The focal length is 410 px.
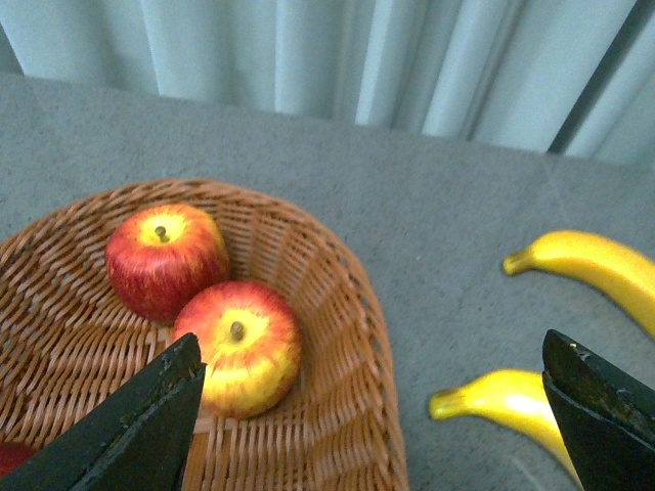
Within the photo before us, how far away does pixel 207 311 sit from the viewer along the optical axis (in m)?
0.213

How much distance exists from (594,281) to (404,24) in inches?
12.08

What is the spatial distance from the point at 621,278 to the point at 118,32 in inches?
23.04

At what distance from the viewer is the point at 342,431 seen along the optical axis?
0.698 feet

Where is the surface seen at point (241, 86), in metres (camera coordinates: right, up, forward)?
(-0.108, 0.207, 0.510)

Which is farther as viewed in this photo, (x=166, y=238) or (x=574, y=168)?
(x=574, y=168)

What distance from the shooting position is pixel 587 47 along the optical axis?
0.411 meters

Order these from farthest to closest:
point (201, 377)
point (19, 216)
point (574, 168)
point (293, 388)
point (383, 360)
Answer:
point (574, 168) → point (19, 216) → point (293, 388) → point (383, 360) → point (201, 377)

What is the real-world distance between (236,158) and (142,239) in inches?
8.29

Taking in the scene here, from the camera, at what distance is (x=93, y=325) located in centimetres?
27.1

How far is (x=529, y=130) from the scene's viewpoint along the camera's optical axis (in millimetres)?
489

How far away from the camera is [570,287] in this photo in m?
0.354

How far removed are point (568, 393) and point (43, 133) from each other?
505 mm

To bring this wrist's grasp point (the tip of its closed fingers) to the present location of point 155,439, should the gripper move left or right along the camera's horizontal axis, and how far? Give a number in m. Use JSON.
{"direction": "left", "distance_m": 0.041}

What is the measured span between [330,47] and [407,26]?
0.088 metres

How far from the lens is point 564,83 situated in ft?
1.442

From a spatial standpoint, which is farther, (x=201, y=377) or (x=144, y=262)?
(x=144, y=262)

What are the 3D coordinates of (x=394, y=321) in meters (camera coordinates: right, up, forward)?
(0.051, -0.053, 0.308)

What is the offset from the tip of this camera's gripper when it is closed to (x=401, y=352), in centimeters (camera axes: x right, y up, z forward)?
(4.4, -5.1, 19.0)

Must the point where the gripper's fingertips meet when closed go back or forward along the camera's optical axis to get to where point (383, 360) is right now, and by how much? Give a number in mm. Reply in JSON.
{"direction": "forward", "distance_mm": 112}

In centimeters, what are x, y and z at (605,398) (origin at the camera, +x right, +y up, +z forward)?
(5.4, -2.8, 7.8)

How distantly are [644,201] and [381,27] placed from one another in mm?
351

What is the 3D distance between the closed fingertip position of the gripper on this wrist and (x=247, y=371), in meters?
0.114

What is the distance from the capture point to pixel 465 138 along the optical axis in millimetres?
515

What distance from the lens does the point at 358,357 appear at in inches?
8.77

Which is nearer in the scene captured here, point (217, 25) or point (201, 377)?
point (201, 377)

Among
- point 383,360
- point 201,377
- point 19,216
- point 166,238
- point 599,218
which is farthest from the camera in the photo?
point 599,218
